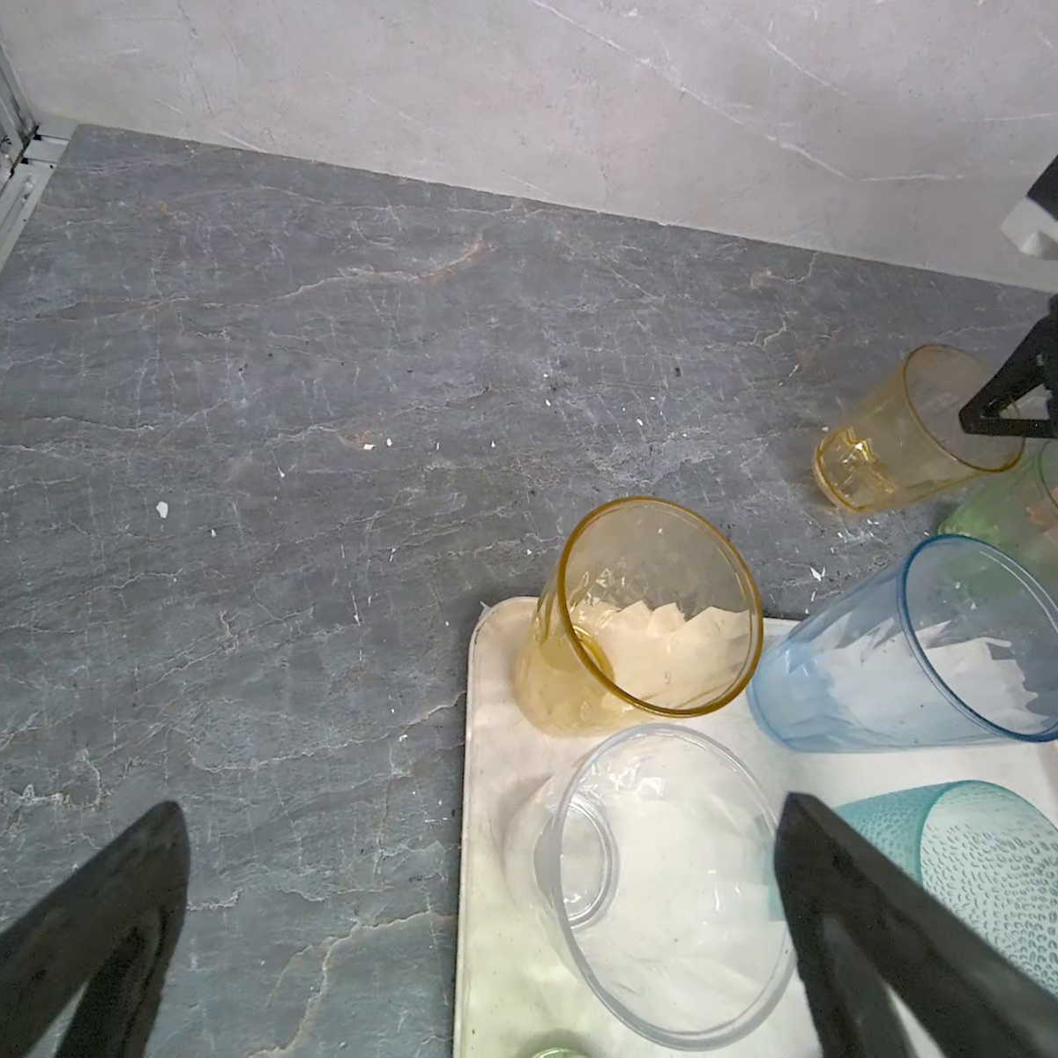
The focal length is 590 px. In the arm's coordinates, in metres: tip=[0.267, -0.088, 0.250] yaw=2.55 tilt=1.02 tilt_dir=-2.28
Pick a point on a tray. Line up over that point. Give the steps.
Tray: at (529, 1008)
Going straight down, the gripper lands at: (395, 870)
Gap right in the picture ≈ 0.066 m
Gap up in the picture ≈ -0.053 m
Picture right, in the arm's axes = (cos(yaw), sin(yaw)) = (cos(2.55), sin(2.55)) = (-0.830, 0.558)
Picture up, in the arm's axes = (-sin(yaw), cos(yaw)) = (-0.558, -0.830)
Move = gap right · picture right + gap up · picture up = 0.066 · (-0.830, 0.558) + (-0.053) · (-0.558, -0.830) = (-0.025, 0.081) m
Target = tip + move = (0.267, -0.088) + (-0.025, 0.081) = (0.242, -0.007) m
Length of the move = √((-0.025)² + 0.081²) = 0.085 m
Lined up before moving (within 0.02 m)? 0.085 ≥ 0.02, so no
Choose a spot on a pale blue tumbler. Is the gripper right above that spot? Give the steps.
Pale blue tumbler: at (912, 659)
Going straight down, the gripper lands at: (395, 870)
Gap right in the picture ≈ 0.198 m
Gap up in the picture ≈ 0.068 m
Picture right, in the arm's axes = (cos(yaw), sin(yaw)) = (cos(2.55), sin(2.55)) = (-0.830, 0.558)
Picture up, in the arm's axes = (-sin(yaw), cos(yaw)) = (-0.558, -0.830)
Move = gap right · picture right + gap up · picture up = 0.198 · (-0.830, 0.558) + 0.068 · (-0.558, -0.830) = (-0.202, 0.054) m
Target = tip + move = (0.267, -0.088) + (-0.202, 0.054) = (0.065, -0.034) m
Length of the move = √((-0.202)² + 0.054²) = 0.209 m
Lined up (within 0.02 m)? 0.209 ≥ 0.02, so no
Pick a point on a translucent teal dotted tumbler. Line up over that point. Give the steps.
Translucent teal dotted tumbler: at (982, 850)
Going straight down, the gripper lands at: (395, 870)
Gap right in the picture ≈ 0.224 m
Gap up in the picture ≈ 0.004 m
Picture right, in the arm's axes = (cos(yaw), sin(yaw)) = (cos(2.55), sin(2.55)) = (-0.830, 0.558)
Picture up, in the arm's axes = (-sin(yaw), cos(yaw)) = (-0.558, -0.830)
Move = gap right · picture right + gap up · picture up = 0.224 · (-0.830, 0.558) + 0.004 · (-0.558, -0.830) = (-0.188, 0.122) m
Target = tip + move = (0.267, -0.088) + (-0.188, 0.122) = (0.079, 0.034) m
Length of the move = √((-0.188)² + 0.122²) = 0.224 m
Lined up before moving (within 0.02 m)? 0.224 ≥ 0.02, so no
